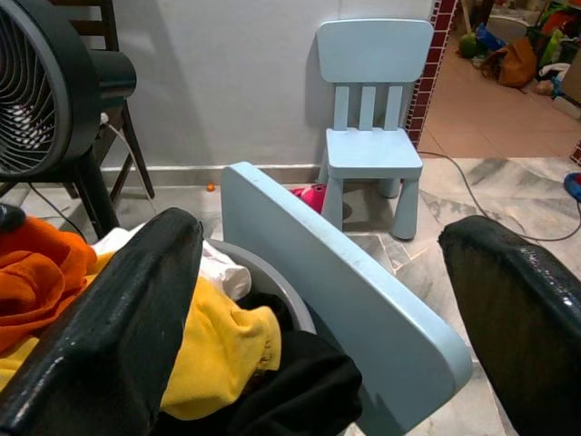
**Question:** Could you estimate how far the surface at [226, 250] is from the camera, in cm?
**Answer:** 46.0 cm, roughly.

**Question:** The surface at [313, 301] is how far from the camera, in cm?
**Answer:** 40.5 cm.

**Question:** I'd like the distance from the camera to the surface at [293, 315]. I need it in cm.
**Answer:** I'd say 38.9 cm.

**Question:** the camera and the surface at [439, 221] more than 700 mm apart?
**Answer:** yep

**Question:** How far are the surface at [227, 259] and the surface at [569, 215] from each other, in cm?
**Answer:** Just about 155.7 cm.

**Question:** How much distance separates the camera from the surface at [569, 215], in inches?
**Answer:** I'd estimate 56.5 in.

